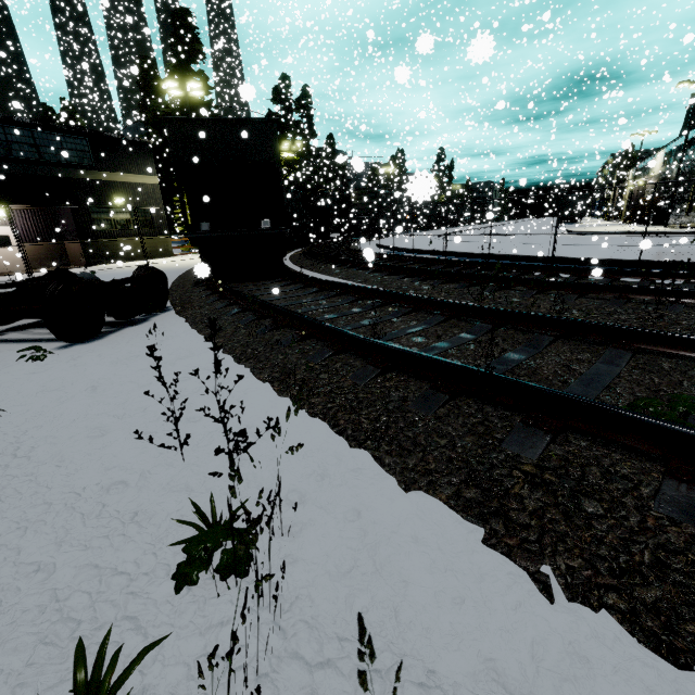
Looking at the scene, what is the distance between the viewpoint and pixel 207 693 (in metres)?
1.18

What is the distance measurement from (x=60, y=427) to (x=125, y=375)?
116cm

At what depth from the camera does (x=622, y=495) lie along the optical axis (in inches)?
73.2

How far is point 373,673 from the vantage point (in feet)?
4.07

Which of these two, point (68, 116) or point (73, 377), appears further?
point (68, 116)

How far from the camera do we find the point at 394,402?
2984 mm

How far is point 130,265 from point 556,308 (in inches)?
883

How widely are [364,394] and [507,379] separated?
3.95 ft

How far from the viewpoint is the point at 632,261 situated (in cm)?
1039

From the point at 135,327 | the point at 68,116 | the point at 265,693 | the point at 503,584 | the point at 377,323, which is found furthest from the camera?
the point at 68,116

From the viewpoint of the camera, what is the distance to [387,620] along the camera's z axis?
1.43 meters

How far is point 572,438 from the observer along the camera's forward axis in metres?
2.34

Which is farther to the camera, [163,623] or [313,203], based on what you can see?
[313,203]

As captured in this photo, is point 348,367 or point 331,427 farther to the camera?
point 348,367

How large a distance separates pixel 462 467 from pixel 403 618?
100 cm

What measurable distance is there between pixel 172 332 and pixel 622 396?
19.9 ft

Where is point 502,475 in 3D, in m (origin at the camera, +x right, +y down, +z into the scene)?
(0.94, 0.78, 2.11)

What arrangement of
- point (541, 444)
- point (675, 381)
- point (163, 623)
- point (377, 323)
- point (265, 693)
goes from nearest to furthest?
1. point (265, 693)
2. point (163, 623)
3. point (541, 444)
4. point (675, 381)
5. point (377, 323)

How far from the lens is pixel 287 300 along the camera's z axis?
24.6 feet

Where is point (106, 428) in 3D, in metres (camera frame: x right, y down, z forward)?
(-2.08, 0.70, 3.00)

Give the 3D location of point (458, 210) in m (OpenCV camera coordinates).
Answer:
(22.40, -27.65, 69.94)

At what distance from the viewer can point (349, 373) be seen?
11.8 ft

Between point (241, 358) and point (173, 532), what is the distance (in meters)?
2.69
